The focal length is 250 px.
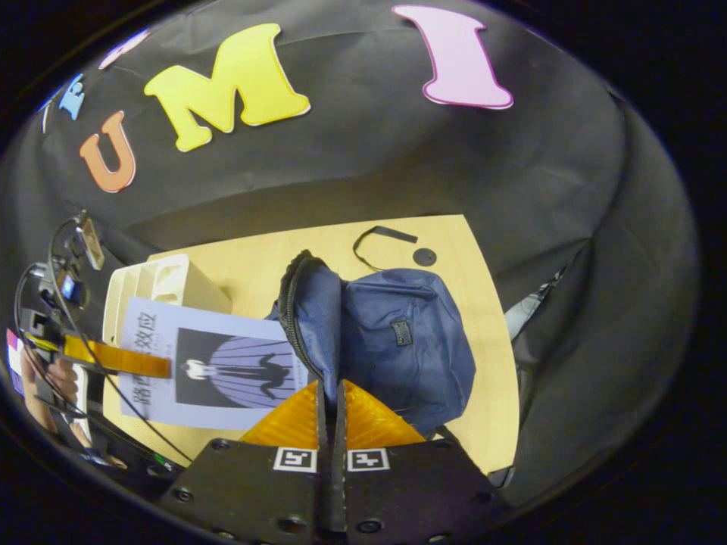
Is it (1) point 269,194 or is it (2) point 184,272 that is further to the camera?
(1) point 269,194

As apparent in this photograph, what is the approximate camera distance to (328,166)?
467mm

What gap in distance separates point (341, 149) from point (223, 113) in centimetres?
27.0

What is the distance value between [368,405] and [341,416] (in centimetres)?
1.8

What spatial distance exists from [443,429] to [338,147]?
2.023ft

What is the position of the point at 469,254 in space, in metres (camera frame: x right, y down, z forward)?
(0.251, -0.048, 0.538)

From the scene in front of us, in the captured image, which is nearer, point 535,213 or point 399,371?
point 399,371

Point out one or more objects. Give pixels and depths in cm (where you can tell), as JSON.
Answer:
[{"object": "held thin book", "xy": [213, 372]}, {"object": "fabric schoolbag", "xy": [406, 344], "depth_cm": 39.4}]

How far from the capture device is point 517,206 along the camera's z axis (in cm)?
52.4

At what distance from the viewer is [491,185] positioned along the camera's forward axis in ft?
1.606

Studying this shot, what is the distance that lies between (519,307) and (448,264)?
86.1 centimetres

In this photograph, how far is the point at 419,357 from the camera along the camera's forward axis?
14.80 inches

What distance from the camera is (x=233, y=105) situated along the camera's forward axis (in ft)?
1.059

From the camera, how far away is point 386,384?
0.350m

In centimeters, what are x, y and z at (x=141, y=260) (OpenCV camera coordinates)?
(-87.7, -6.7, 67.5)

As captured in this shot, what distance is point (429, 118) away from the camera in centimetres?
35.7

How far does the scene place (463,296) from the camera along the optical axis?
0.475m

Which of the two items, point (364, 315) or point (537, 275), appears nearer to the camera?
point (364, 315)
